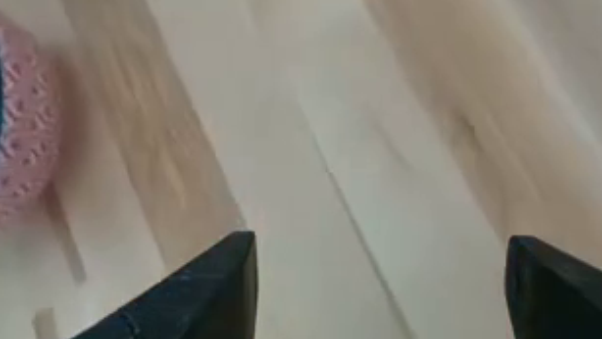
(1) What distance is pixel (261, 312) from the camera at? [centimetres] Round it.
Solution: 26 cm
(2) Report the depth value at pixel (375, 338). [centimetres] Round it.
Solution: 24 cm
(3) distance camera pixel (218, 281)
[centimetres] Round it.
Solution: 8 cm
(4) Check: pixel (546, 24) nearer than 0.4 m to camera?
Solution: Yes
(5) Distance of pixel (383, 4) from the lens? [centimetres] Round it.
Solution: 24 cm
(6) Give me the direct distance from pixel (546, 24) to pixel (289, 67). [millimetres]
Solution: 102 mm
